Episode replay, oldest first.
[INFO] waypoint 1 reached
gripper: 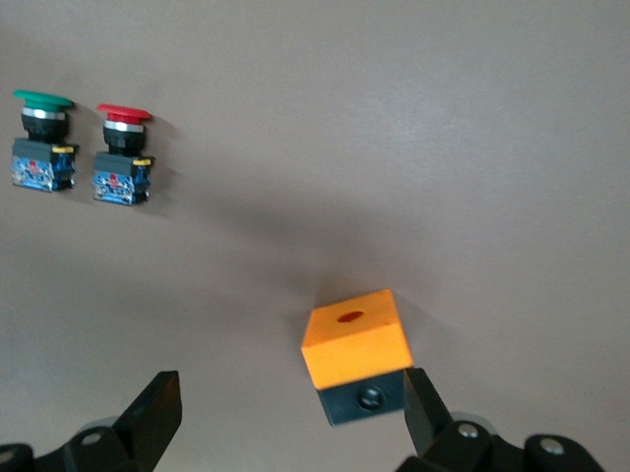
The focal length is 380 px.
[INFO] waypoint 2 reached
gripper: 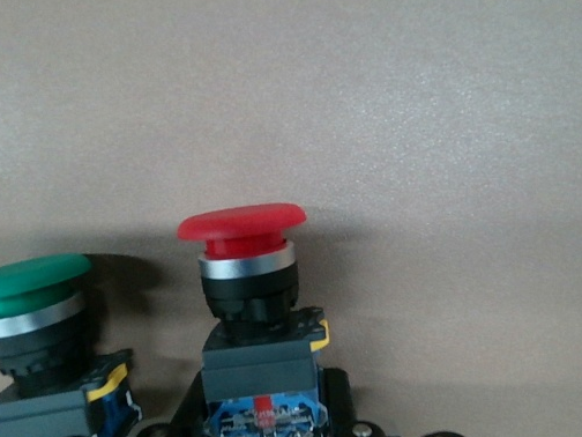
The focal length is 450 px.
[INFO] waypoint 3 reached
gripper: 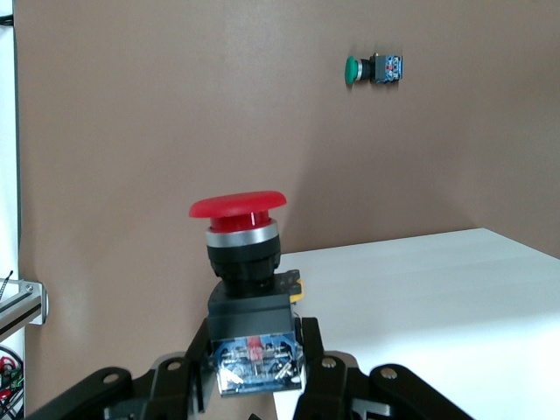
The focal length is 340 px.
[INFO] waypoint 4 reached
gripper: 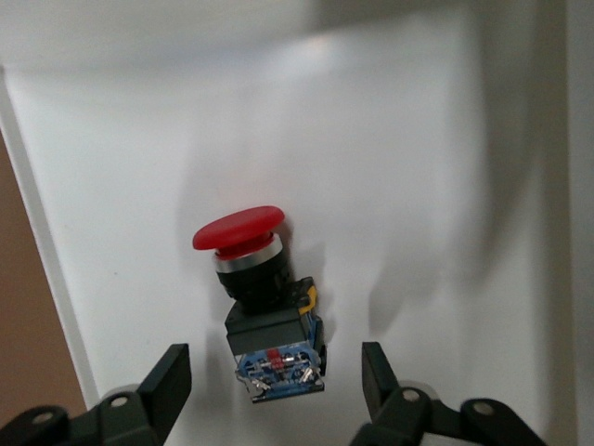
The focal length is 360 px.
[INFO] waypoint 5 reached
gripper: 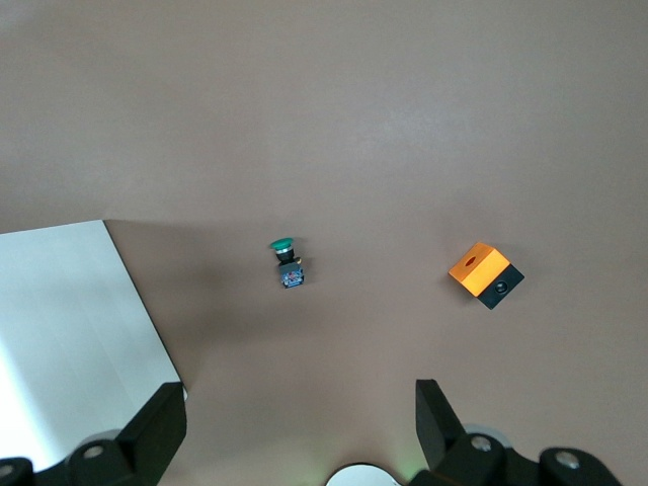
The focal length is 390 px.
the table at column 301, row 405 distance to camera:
0.71 m
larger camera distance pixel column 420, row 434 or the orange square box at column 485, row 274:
The orange square box at column 485, row 274
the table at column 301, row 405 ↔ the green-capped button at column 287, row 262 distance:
0.27 m
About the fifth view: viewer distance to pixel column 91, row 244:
0.62 m
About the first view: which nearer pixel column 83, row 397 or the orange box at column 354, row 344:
The orange box at column 354, row 344
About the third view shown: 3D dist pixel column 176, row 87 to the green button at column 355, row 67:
0.27 m
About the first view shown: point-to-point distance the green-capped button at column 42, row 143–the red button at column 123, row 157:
0.07 m
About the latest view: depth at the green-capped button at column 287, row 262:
0.65 m
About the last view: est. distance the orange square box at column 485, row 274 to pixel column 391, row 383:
0.26 m
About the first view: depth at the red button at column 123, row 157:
0.30 m
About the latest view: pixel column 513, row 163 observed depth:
0.63 m
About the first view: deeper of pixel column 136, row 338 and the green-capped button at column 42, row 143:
Pixel column 136, row 338
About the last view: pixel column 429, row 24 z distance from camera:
0.60 m
